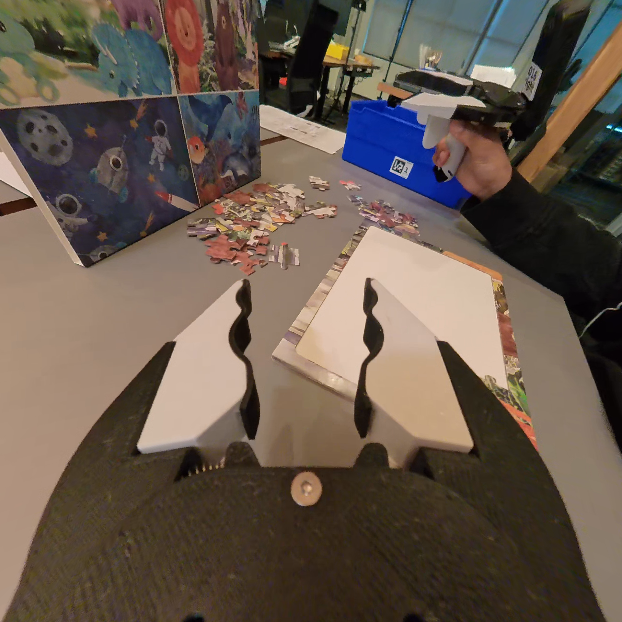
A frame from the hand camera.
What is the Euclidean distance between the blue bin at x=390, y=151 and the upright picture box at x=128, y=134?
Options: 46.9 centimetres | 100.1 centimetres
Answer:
46.9 centimetres
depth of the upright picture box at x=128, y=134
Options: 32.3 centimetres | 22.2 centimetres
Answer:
22.2 centimetres
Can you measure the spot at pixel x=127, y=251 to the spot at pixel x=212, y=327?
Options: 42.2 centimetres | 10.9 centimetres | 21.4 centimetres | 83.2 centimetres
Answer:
21.4 centimetres
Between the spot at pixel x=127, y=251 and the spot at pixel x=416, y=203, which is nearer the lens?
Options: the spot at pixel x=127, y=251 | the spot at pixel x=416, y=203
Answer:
the spot at pixel x=127, y=251
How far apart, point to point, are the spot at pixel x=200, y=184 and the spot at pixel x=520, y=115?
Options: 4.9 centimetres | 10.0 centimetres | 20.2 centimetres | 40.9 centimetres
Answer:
40.9 centimetres
